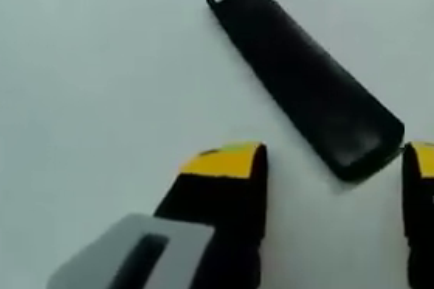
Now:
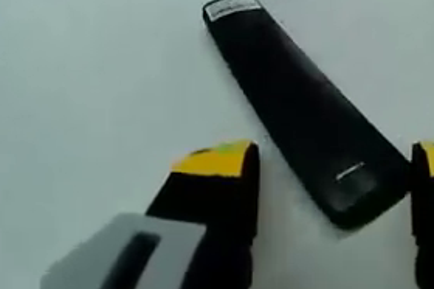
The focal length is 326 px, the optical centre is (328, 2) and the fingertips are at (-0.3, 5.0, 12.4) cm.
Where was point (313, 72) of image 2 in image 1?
[317, 48]
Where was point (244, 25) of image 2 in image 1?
[248, 5]
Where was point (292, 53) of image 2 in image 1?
[296, 31]
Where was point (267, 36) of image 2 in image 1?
[271, 15]
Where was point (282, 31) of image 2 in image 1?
[285, 13]
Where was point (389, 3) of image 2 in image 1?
out of view
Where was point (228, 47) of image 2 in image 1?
[233, 26]
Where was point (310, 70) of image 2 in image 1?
[314, 47]
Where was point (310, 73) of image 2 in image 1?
[315, 49]
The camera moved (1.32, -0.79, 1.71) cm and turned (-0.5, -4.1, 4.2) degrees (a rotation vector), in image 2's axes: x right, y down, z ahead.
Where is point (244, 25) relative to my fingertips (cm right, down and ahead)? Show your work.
Same point in image 1: (248, 5)
Lens distortion: small
Corrected for the turn = (248, 5) rotated by (0.5, 4.1, -4.2) degrees = (273, 7)
Parallax in x = 273 - 244 = 29 px
Pixels from centre = 273 - 328 = -55 px
Depth = (focal length × move right - pixels from centre × move ahead) / parallax = (326 × 1.32 - (-55) × 1.71) / 29 = (430.32 - (-94.05)) / 29 = 524.37 / 29 = 18.1 cm
Right of the camera = (x - centre x) × depth / focal length = (244 - 328) × 18.1 / 326 = -4.7 cm
Down from the camera = (y - centre y) × depth / focal length = (25 - 2) × 18.1 / 326 = 1.3 cm
From the fingertips = (right, down, depth) - fingertips = (-4.7, 1.3, 18.1) - (-0.3, 5.0, 12.4) = (-4.4, -3.7, 5.7) cm
Between the fingers? no
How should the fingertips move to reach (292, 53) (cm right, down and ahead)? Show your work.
Same point in image 1: (296, 31)
Lens distortion: small
Corrected for the turn = (296, 31) rotated by (0.5, 4.1, -4.2) degrees = (322, 29)
Parallax in x = 322 - 292 = 30 px
Pixels from centre = 322 - 328 = -6 px
Depth = (focal length × move right - pixels from centre × move ahead) / parallax = (326 × 1.32 - (-6) × 1.71) / 30 = (430.32 - (-10.26)) / 30 = 440.58 / 30 = 14.7 cm
Right of the camera = (x - centre x) × depth / focal length = (292 - 328) × 14.7 / 326 = -1.6 cm
Down from the camera = (y - centre y) × depth / focal length = (53 - 2) × 14.7 / 326 = 2.3 cm
From the fingertips = (right, down, depth) - fingertips = (-1.6, 2.3, 14.7) - (-0.3, 5.0, 12.4) = (-1.3, -2.7, 2.3) cm
Between the fingers? no
